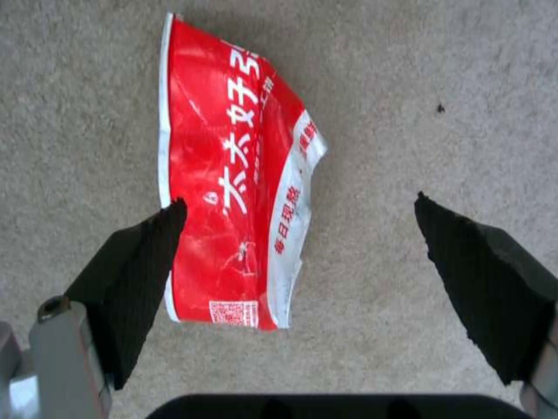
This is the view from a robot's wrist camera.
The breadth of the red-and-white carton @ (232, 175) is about 9.7 cm.
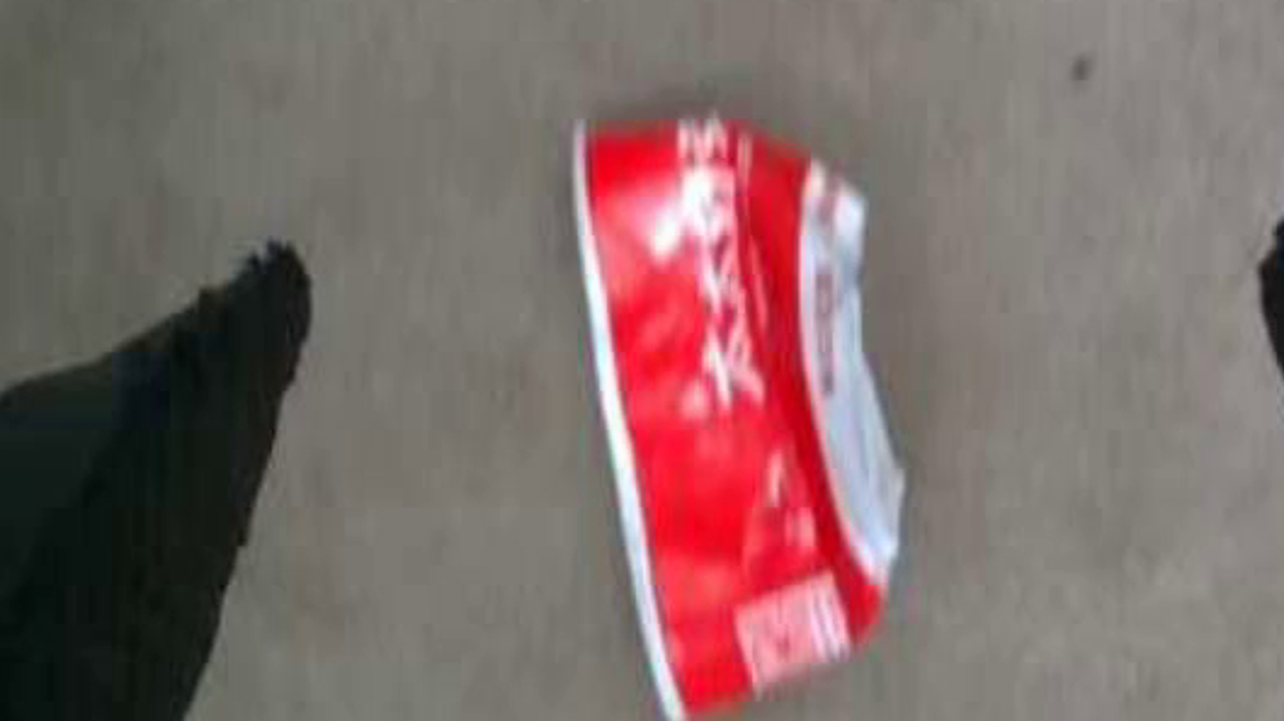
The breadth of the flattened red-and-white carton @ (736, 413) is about 10.0 cm.
